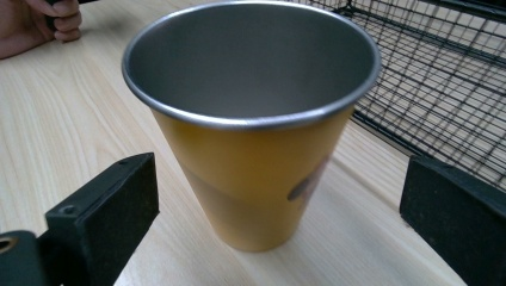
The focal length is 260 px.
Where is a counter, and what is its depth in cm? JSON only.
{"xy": [54, 125], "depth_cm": 22.9}
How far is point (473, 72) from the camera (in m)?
0.282
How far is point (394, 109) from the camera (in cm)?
23.5
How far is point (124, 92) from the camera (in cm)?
26.2
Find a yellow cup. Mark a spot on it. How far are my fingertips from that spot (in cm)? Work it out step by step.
Where the fingertips would meet: pixel (273, 158), depth ≈ 11.2 cm
Yellow cup: pixel (251, 137), depth ≈ 6.6 cm
Ahead = object depth - fingertip depth = 6.6 - 11.2 = -4.6 cm
Right of the fingertips ≈ -0.9 cm
Down from the fingertips ≈ -0.8 cm
Straight-line distance = √(ahead² + right² + down²) = √((-4.6)² + (-0.9)² + (-0.8)²) = 4.8 cm
